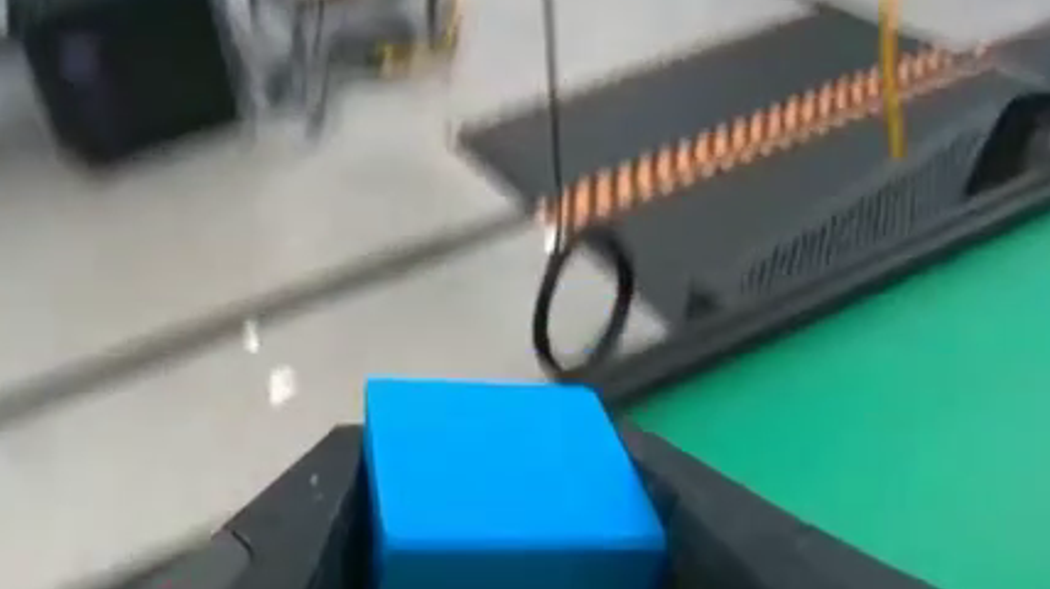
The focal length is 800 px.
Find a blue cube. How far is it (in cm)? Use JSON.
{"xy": [501, 526], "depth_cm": 8.0}
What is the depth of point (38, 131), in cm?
242.1
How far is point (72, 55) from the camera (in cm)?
194.3
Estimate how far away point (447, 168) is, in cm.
208.8
